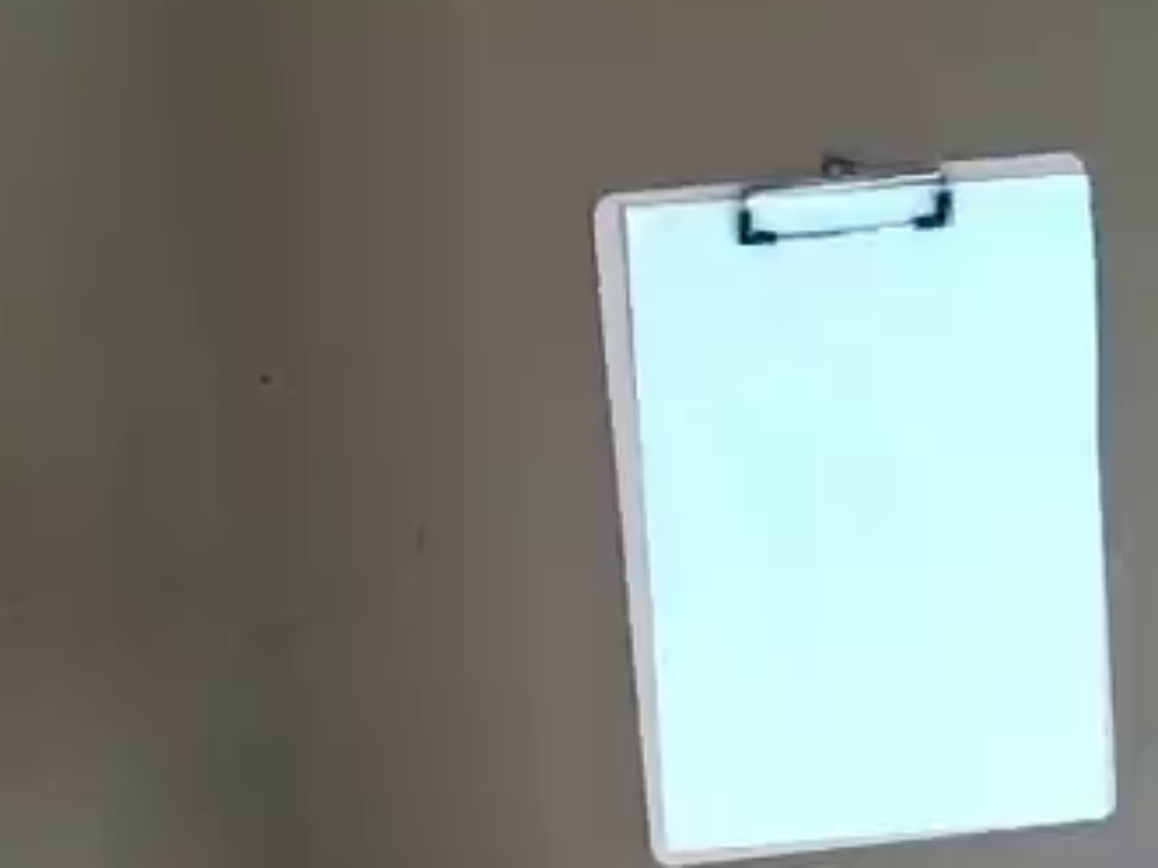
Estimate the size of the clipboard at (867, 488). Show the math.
Actual size ≈ 31.2 cm
Opposite edges: (839, 162), (898, 842)
Apparent size = √((898 − 839)² + (842 − 162)²) = 683 px
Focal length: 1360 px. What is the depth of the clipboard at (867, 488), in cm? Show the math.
Distance from the camera = focal length × actual size / apparent size = 1360 × 31.2 / 683 = 62.1 cm
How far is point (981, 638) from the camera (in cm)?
62.2
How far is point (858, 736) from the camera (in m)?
0.627
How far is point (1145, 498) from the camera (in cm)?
61.9
